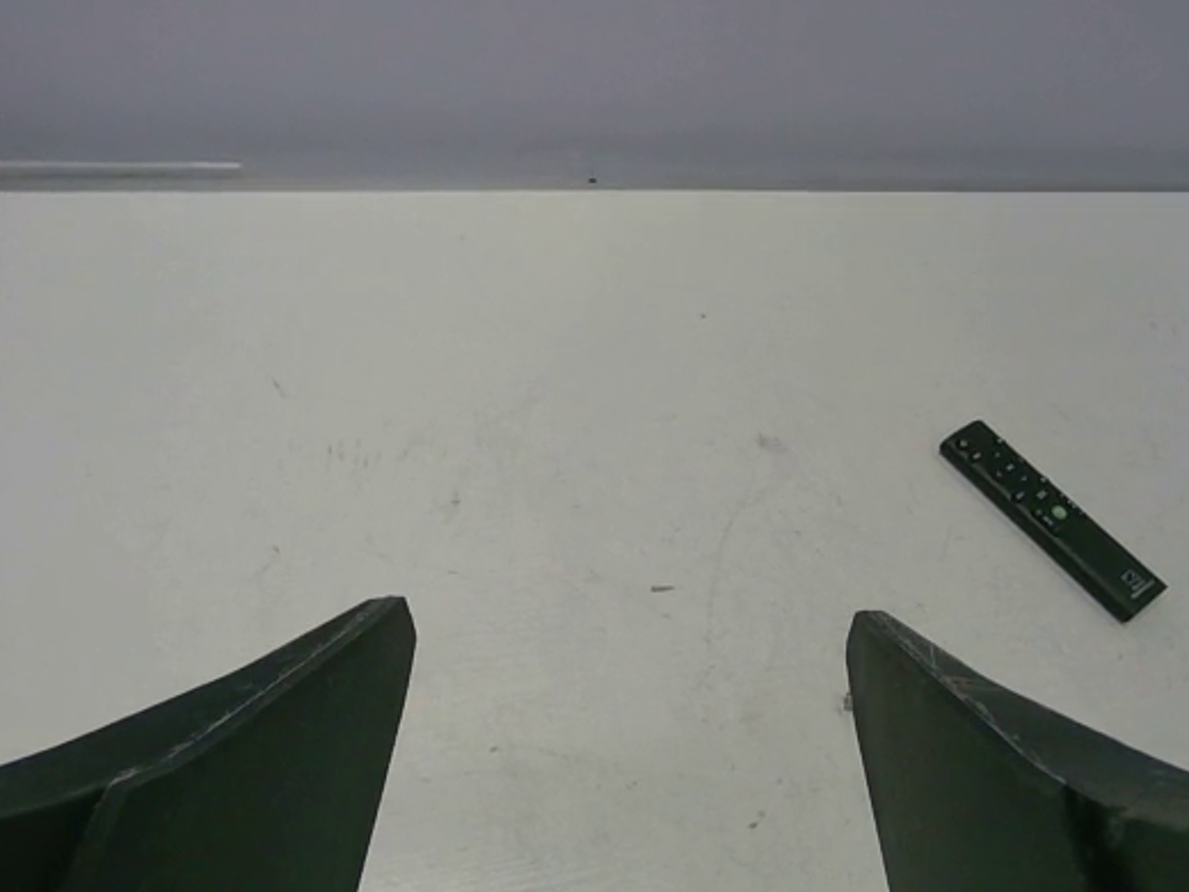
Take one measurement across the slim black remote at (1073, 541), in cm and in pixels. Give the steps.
Real size ≈ 14.7 cm
Opposite edges: (953, 434), (1144, 604)
Apparent size = √((1144 - 953)² + (604 - 434)²) = 256 px
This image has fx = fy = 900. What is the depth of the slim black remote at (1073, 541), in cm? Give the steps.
Distance = focal length × real size / apparent size = 900 × 14.7 / 256 = 51.7 cm
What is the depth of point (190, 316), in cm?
54.8
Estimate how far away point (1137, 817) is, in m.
0.066
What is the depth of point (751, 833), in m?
0.413
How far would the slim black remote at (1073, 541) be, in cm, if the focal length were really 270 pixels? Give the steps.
Distance = focal length × real size / apparent size = 270 × 14.7 / 256 = 15.5 cm
